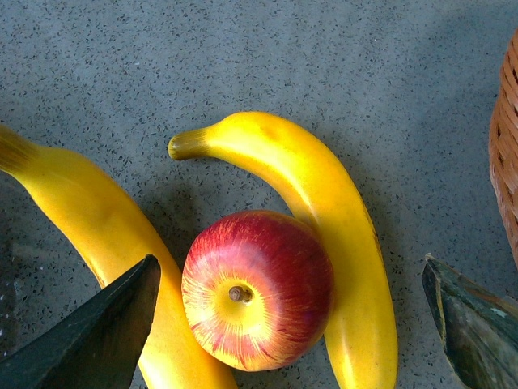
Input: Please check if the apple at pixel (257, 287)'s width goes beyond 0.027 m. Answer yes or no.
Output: yes
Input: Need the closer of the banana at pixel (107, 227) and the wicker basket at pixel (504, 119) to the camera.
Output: the banana
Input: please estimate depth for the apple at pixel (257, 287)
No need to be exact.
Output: about 13 cm
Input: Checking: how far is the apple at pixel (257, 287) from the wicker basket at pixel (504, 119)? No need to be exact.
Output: about 20 cm
